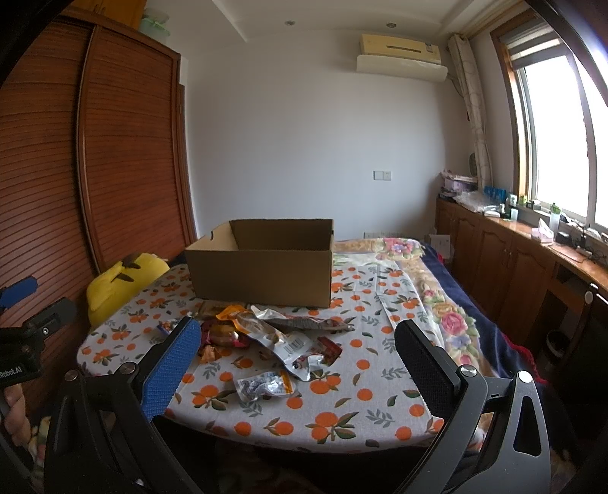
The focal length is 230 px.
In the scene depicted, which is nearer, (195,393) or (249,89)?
(195,393)

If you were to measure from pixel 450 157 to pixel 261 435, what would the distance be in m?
2.56

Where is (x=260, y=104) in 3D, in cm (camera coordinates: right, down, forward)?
(-36.7, -142.0, 192.5)

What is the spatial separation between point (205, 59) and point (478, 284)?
333.1cm

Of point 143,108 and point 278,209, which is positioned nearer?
point 143,108

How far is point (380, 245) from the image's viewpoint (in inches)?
55.96

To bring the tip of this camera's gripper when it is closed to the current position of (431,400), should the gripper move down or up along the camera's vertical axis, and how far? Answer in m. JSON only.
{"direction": "down", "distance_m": 0.020}

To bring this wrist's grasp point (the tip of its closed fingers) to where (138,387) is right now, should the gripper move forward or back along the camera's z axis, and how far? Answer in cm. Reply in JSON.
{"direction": "back", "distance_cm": 7.4}

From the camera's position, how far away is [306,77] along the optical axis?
177.7 cm

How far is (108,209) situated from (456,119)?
9.322ft

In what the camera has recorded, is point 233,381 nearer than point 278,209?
Yes

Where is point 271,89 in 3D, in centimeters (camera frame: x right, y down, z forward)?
(-25.9, -156.2, 185.7)

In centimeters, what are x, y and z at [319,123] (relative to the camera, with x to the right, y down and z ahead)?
(19.9, -119.2, 194.2)

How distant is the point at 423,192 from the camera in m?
2.04

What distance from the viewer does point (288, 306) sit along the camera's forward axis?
46.7 centimetres

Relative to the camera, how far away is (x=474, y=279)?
1395 millimetres

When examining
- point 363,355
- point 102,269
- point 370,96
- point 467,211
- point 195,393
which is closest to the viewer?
point 195,393

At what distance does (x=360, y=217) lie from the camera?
222.3cm

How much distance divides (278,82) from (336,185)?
3.916 ft

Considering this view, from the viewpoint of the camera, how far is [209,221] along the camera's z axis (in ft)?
8.00

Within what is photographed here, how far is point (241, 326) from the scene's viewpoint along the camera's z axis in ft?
1.21

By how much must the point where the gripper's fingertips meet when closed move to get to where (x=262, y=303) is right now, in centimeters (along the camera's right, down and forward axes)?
(-7.6, 7.2, 34.5)

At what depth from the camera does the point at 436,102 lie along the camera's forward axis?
1674 millimetres

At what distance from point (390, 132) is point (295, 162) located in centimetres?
97.5

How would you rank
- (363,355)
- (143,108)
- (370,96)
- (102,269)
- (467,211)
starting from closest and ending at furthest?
(363,355), (102,269), (143,108), (467,211), (370,96)

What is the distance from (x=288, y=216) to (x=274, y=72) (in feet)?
4.91

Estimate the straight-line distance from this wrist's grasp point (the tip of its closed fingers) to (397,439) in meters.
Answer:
0.22
